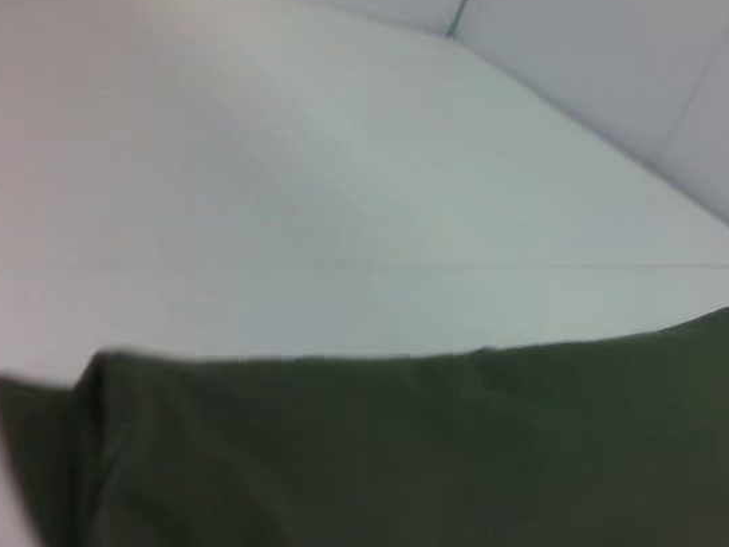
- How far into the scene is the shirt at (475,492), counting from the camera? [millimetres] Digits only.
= 346
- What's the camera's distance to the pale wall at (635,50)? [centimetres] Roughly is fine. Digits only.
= 98
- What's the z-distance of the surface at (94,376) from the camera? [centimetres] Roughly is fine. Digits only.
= 32
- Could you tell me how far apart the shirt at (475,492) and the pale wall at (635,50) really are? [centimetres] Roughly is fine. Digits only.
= 77
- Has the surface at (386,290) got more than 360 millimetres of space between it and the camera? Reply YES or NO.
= YES
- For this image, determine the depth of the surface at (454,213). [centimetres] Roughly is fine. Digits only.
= 63
